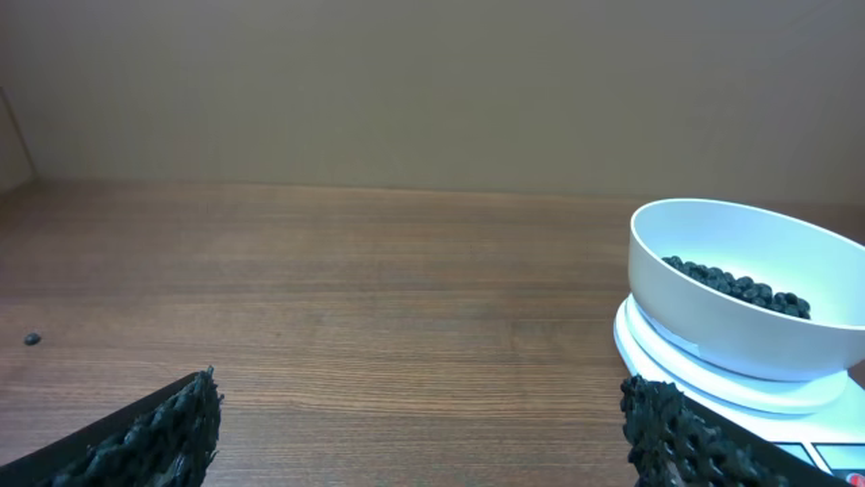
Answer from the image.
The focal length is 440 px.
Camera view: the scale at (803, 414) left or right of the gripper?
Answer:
Right.
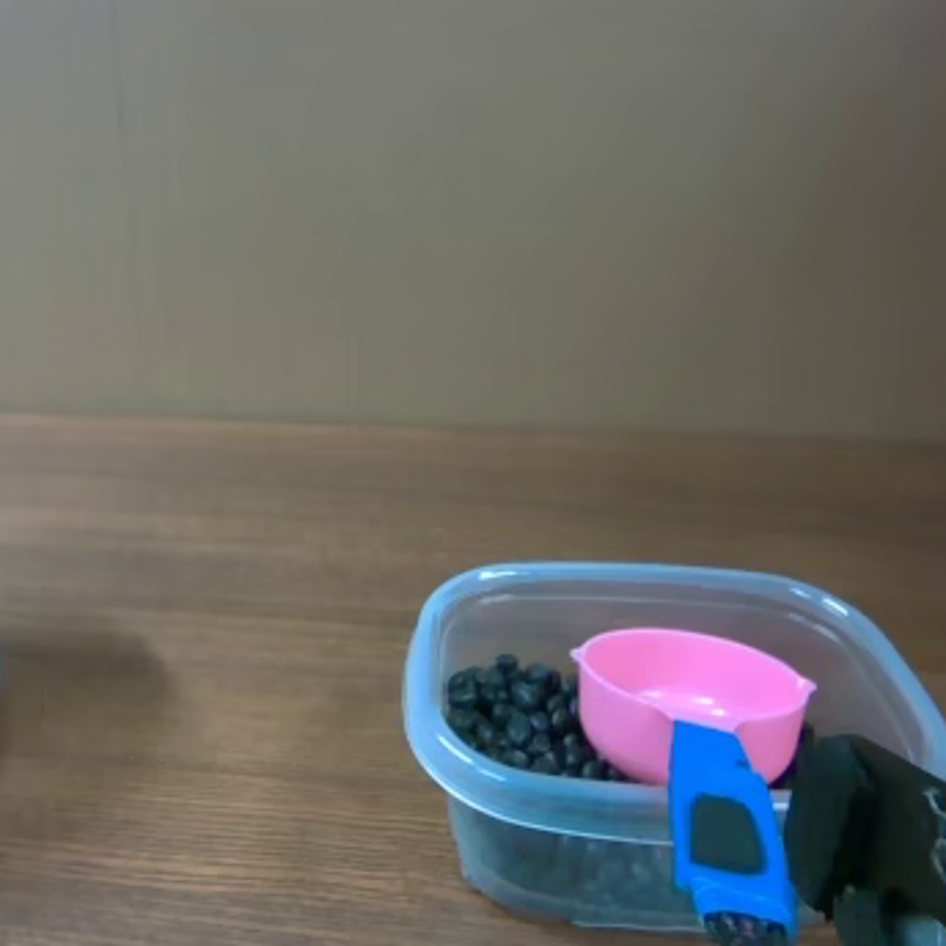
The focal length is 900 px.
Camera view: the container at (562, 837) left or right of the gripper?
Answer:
Right.
